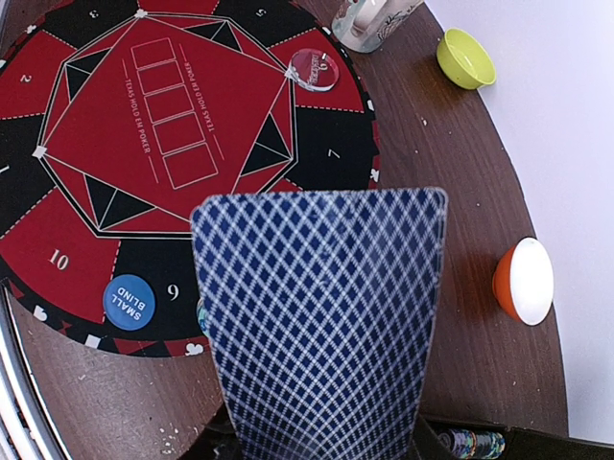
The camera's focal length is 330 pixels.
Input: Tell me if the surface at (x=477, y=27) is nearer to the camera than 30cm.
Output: No
